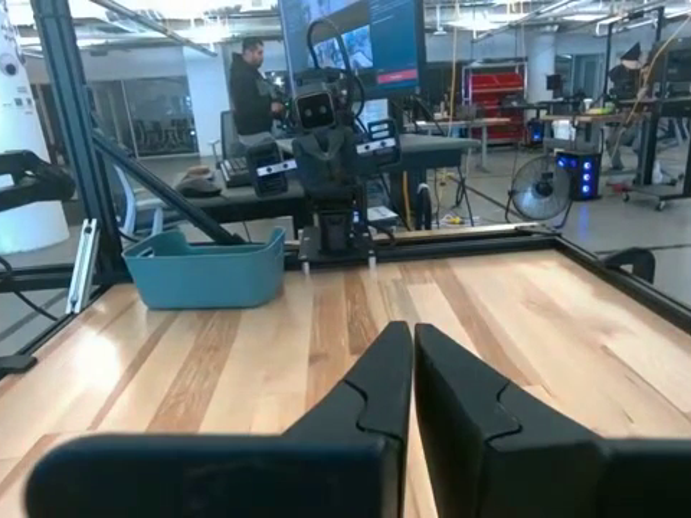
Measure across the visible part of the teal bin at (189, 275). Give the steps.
True span ≈ 19.5 cm
Edge pixels: (130, 270), (283, 268)
Span in pixels = √((283 - 130)² + (270 - 268)²) = 153 px
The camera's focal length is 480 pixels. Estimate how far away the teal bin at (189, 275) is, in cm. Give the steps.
Depth = focal length × true span / span in pixels = 480 × 19.5 / 153 = 61.2 cm
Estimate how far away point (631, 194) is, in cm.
423.2
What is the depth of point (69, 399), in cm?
44.3
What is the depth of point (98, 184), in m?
0.691
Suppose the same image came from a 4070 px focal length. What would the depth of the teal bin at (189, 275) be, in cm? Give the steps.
Depth = focal length × true span / span in pixels = 4070 × 19.5 / 153 = 518.7 cm
